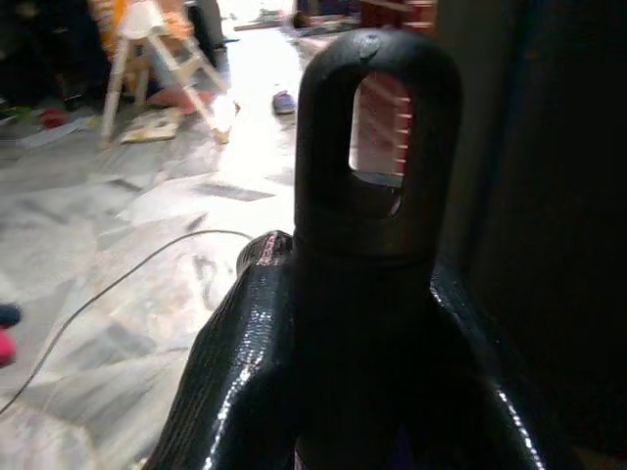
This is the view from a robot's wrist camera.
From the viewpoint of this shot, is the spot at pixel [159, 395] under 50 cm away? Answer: No
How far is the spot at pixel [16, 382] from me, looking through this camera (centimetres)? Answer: 98.7 cm
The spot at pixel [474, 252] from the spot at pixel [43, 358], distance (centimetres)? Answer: 108.7 cm
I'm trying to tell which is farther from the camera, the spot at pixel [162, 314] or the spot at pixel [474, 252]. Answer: The spot at pixel [162, 314]
